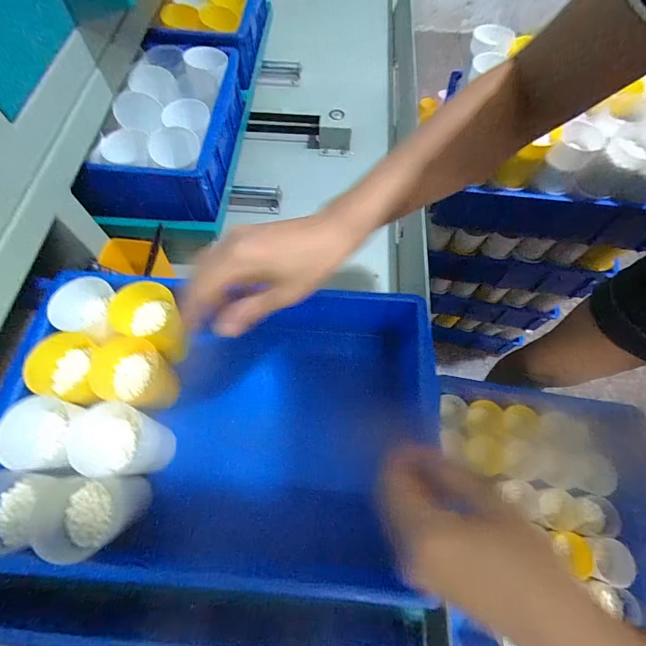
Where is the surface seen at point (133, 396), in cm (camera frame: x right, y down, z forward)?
(-19.2, 7.5, 36.1)

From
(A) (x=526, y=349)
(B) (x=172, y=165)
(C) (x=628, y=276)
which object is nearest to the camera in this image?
(B) (x=172, y=165)

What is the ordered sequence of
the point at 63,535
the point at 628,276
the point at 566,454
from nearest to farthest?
1. the point at 63,535
2. the point at 628,276
3. the point at 566,454

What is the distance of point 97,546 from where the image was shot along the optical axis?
0.303 metres

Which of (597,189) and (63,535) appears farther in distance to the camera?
(597,189)

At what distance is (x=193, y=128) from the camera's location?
472mm

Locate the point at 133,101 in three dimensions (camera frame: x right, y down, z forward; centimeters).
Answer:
(-25.9, -30.4, 48.6)

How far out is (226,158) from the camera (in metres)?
0.537

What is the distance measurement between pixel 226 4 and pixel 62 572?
2.584ft

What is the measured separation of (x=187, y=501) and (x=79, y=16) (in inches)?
21.78

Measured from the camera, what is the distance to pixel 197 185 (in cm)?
47.9

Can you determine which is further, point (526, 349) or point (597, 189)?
point (526, 349)

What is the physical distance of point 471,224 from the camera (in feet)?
2.085

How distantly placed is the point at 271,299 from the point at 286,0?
101.5cm

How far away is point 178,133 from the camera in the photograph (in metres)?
0.470

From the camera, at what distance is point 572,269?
0.703m

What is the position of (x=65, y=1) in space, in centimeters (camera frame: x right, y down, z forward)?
(-27.3, -34.1, 37.7)

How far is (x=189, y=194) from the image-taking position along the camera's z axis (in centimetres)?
48.9

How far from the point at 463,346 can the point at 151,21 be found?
105.5 centimetres

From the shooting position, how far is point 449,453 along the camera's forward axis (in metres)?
0.628

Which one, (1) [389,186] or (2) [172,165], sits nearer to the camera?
(1) [389,186]

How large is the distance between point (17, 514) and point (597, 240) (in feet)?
2.835

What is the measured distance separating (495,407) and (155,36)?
2.783 feet
